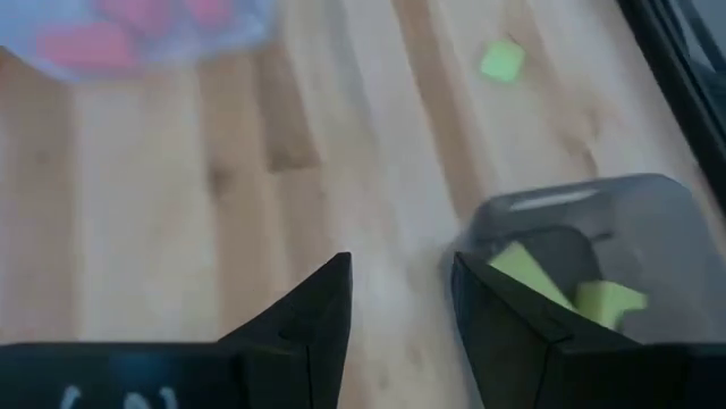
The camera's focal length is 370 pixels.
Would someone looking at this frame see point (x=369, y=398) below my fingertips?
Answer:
Yes.
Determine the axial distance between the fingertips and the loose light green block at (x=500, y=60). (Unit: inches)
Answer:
9.9 inches.
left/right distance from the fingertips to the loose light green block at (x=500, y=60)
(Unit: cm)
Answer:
Right 10.7 centimeters.
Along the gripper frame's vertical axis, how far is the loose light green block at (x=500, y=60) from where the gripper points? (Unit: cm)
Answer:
Up 6.2 centimeters.
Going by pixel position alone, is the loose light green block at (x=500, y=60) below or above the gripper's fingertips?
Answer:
Above.
